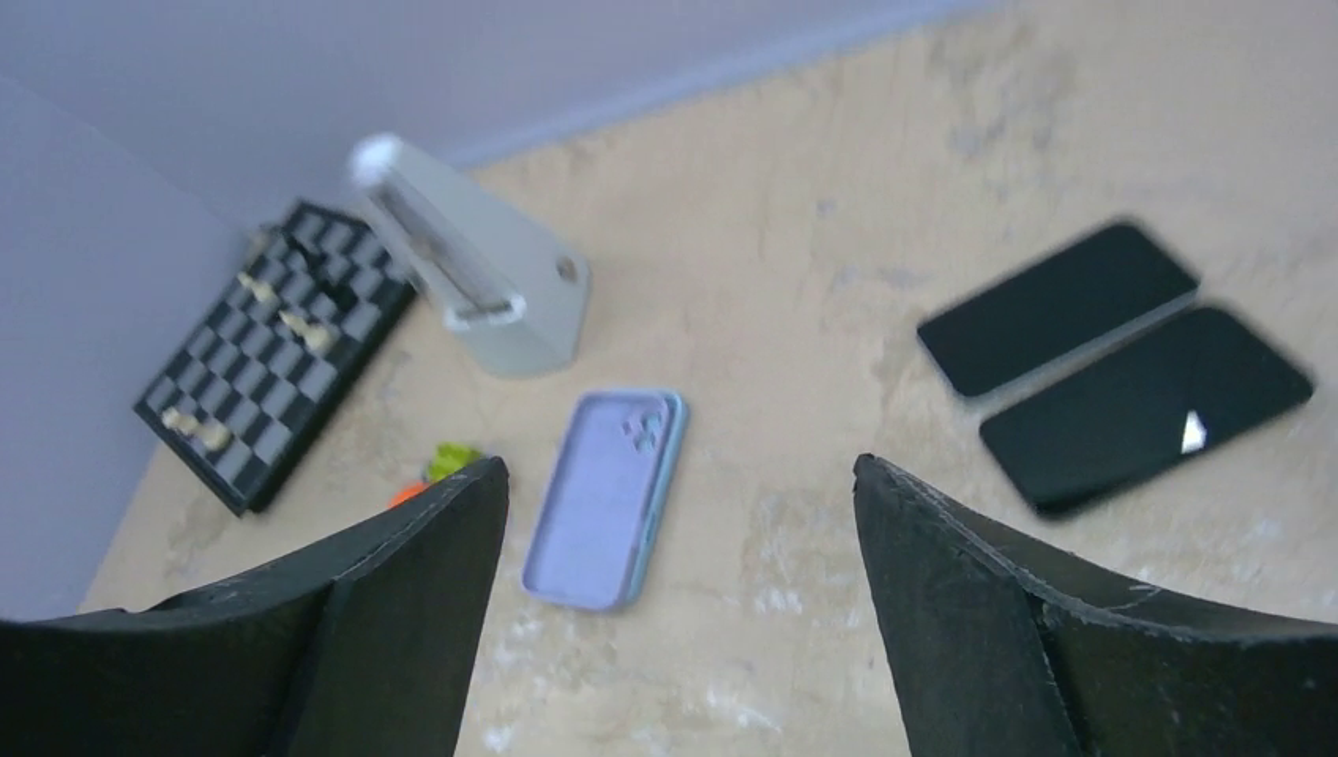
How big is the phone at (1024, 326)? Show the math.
Actual span ≈ 14.2 cm
Opposite edges: (940, 368), (1169, 254)
Span in pixels = √((1169 − 940)² + (368 − 254)²) = 256 px
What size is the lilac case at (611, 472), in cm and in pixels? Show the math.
Actual span ≈ 15.8 cm
Opposite edges: (574, 607), (635, 390)
Span in pixels = √((635 − 574)² + (607 − 390)²) = 225 px
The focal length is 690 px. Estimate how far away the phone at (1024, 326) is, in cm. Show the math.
Depth = focal length × actual span / span in pixels = 690 × 14.2 / 256 = 38.3 cm
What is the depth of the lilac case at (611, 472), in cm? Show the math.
Depth = focal length × actual span / span in pixels = 690 × 15.8 / 225 = 48.5 cm
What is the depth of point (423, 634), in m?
0.10
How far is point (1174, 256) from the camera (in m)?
0.39
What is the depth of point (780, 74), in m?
0.62
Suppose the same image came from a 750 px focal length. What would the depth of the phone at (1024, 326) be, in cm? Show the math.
Depth = focal length × actual span / span in pixels = 750 × 14.2 / 256 = 41.6 cm
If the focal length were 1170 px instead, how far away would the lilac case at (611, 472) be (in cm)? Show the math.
Depth = focal length × actual span / span in pixels = 1170 × 15.8 / 225 = 82.2 cm
